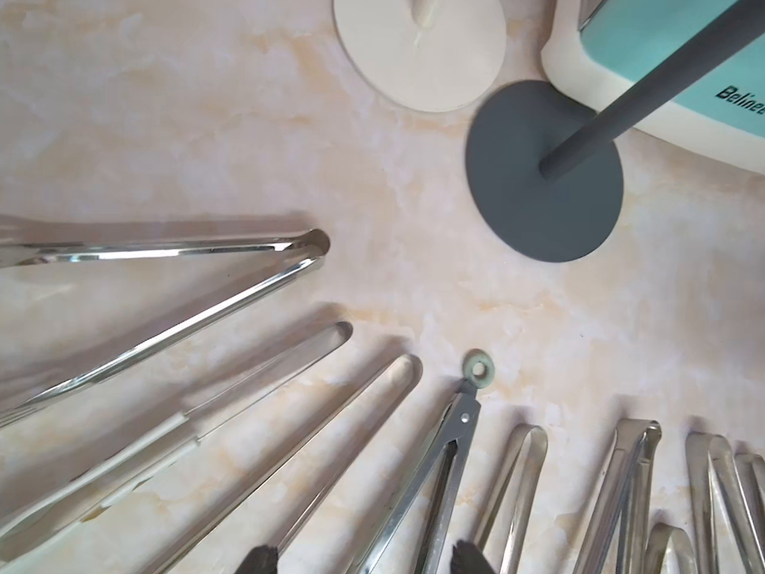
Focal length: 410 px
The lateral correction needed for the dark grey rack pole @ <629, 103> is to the right.
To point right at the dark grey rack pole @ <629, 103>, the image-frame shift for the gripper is up.
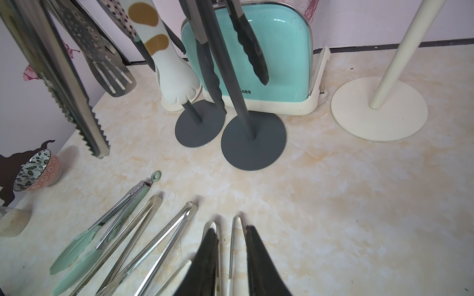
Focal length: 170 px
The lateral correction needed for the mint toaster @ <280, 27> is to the right.
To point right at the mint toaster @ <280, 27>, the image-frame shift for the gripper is up.
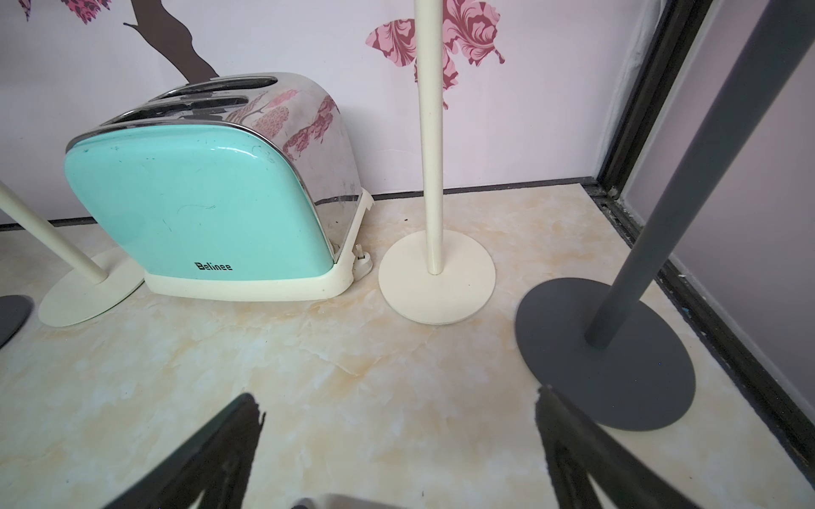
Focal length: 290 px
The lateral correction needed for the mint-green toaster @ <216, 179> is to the left.
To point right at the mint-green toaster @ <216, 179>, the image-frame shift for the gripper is up.
